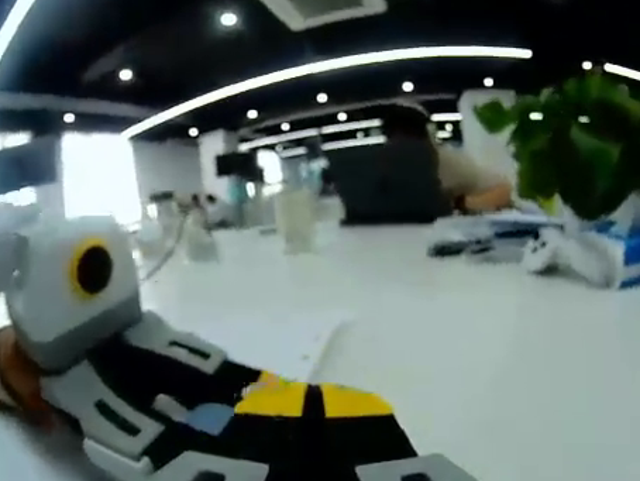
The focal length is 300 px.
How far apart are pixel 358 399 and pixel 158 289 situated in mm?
444

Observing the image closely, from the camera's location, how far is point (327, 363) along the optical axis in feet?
0.677

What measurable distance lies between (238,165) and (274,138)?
57.75 inches

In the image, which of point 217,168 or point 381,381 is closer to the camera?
point 381,381

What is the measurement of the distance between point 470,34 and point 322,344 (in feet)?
15.031

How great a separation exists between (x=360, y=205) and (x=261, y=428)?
83.2 cm

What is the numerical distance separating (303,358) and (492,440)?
0.149 m

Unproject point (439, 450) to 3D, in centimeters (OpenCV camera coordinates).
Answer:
(5.9, 10.0, 11.0)

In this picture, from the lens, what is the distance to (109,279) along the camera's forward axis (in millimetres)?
117

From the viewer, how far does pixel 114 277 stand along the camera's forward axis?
0.121 meters

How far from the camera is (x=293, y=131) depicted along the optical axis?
5478 mm

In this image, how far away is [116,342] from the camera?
0.126m

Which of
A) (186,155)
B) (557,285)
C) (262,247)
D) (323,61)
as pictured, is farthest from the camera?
(186,155)

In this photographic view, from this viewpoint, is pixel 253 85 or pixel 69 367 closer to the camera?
pixel 69 367

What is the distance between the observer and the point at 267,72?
4.037 metres

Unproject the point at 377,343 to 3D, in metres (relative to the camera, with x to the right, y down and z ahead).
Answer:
(0.046, 0.081, 0.225)

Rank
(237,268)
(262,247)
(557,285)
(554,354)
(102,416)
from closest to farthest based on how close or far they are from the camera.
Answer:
1. (102,416)
2. (554,354)
3. (557,285)
4. (237,268)
5. (262,247)

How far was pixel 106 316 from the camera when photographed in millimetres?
117

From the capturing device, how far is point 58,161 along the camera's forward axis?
3190 millimetres

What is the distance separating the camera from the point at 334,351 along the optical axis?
0.221 meters

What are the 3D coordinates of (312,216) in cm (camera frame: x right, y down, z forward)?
(-1.5, -4.7, 59.0)

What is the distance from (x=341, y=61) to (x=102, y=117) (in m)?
4.189

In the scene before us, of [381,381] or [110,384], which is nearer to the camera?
[110,384]
